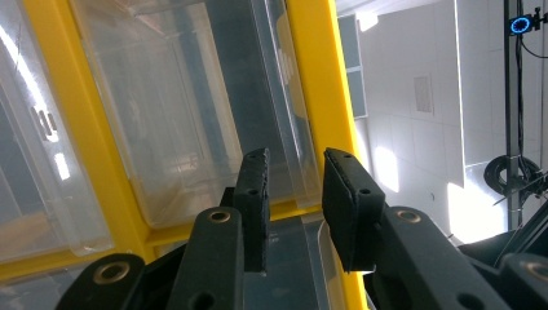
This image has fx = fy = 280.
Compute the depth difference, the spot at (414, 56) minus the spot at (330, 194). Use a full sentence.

The depth gap between the spot at (330, 194) and the farther spot at (414, 56) is 2.02 m.

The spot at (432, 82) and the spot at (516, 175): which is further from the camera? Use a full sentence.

Ranking the spot at (432, 82) and the spot at (516, 175) by depth, the farther comes out as the spot at (432, 82).

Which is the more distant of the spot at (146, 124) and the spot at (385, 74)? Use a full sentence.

In this photo, of the spot at (146, 124) and the spot at (385, 74), the more distant one is the spot at (385, 74).

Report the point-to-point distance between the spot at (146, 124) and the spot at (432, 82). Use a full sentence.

The spot at (146, 124) and the spot at (432, 82) sit about 2.33 m from each other.

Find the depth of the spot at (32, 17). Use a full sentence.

The spot at (32, 17) lies at roughly 0.10 m from the camera.

